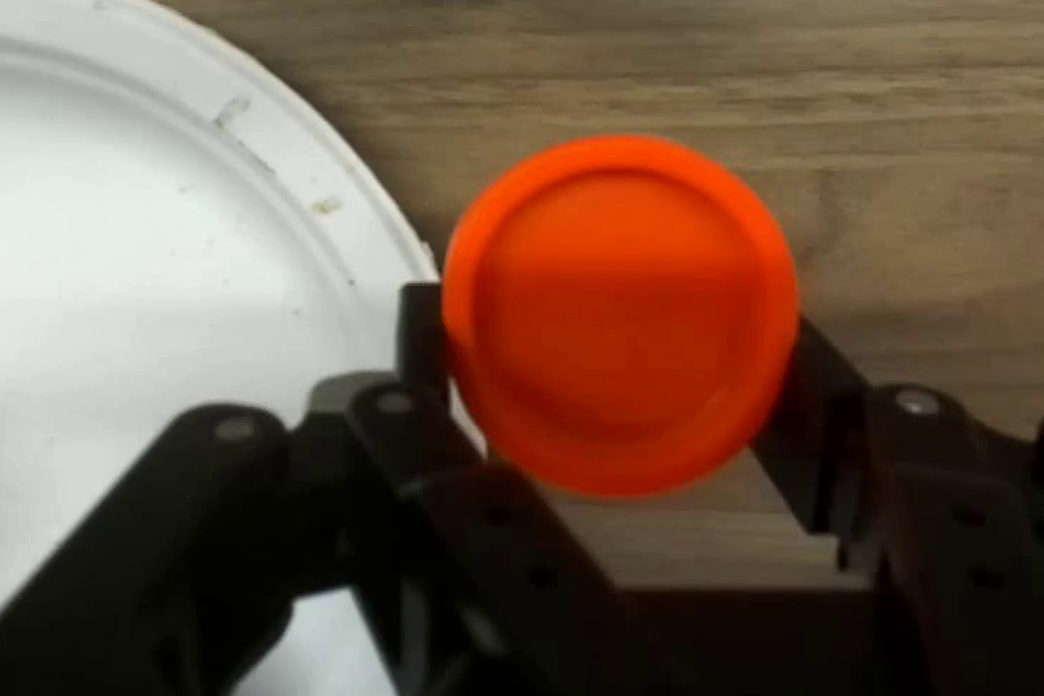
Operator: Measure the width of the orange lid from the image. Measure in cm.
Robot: 5.1 centimeters
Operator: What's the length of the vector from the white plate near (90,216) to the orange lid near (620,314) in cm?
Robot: 12.9 centimeters
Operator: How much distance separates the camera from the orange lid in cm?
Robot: 15.0 centimeters
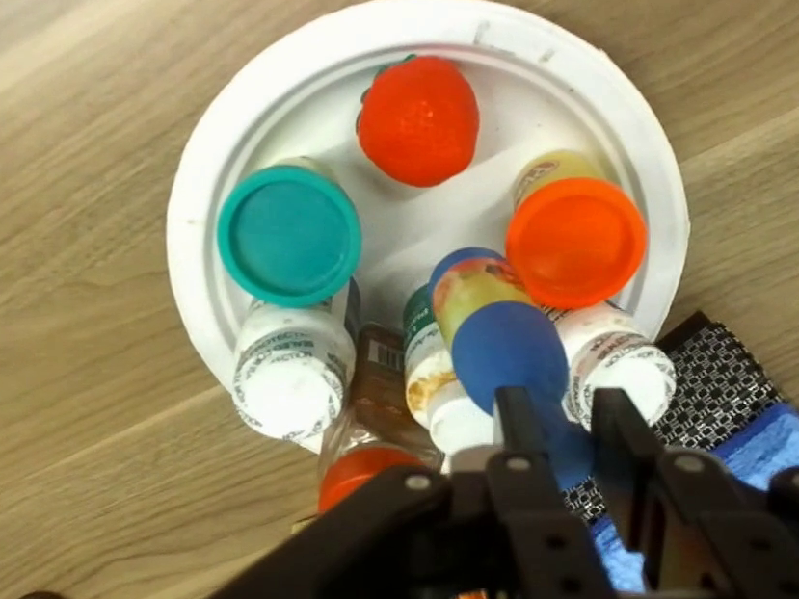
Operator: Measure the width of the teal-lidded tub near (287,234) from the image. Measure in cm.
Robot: 5.0 centimeters
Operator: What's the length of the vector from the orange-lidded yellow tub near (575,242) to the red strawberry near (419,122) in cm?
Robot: 7.1 centimeters
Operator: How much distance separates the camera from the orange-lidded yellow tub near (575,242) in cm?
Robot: 26.2 centimeters
